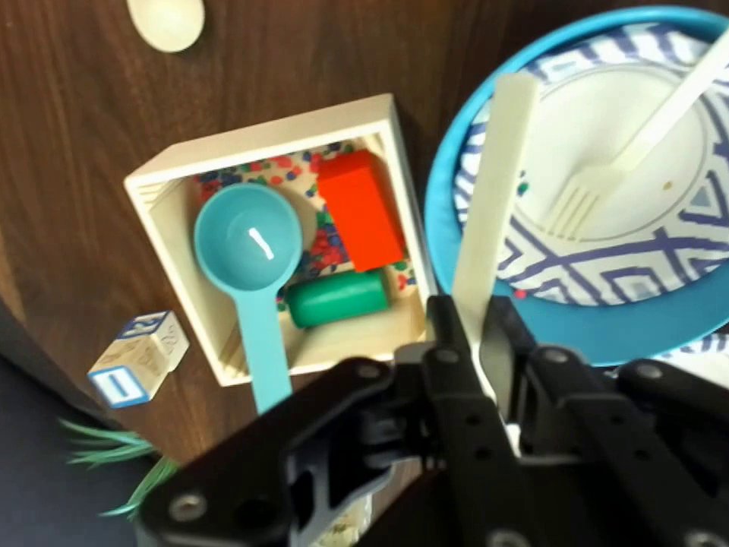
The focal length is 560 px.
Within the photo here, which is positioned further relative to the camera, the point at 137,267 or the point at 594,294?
the point at 137,267

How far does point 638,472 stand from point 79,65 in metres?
0.331

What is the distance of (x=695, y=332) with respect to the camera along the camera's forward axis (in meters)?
0.283

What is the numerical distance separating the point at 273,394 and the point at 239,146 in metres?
0.139

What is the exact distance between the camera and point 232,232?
320mm

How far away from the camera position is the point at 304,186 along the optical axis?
325mm

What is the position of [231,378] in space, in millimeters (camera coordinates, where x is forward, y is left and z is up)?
(325, 78, -61)

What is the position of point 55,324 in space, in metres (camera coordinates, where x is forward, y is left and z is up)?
(0.395, 0.218, -0.036)

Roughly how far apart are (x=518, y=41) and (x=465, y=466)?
25.6 cm

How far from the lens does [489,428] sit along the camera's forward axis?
95 mm

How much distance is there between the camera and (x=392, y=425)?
12.0cm

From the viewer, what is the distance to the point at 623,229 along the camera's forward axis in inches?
12.25

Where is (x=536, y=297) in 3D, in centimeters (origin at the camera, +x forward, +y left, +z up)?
(31.6, -9.8, -1.4)

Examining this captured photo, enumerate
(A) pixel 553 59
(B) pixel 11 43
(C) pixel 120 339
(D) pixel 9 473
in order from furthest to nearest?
(D) pixel 9 473, (C) pixel 120 339, (B) pixel 11 43, (A) pixel 553 59

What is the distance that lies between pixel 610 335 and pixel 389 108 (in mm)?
170

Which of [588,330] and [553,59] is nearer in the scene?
[553,59]

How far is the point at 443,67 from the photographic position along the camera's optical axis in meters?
0.293

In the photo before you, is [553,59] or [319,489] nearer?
[319,489]

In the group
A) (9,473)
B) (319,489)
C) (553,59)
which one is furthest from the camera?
(9,473)

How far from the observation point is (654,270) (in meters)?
0.300

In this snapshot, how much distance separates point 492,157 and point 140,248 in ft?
0.886

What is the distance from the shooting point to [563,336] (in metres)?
0.306

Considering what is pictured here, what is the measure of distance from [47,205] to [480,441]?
0.345m
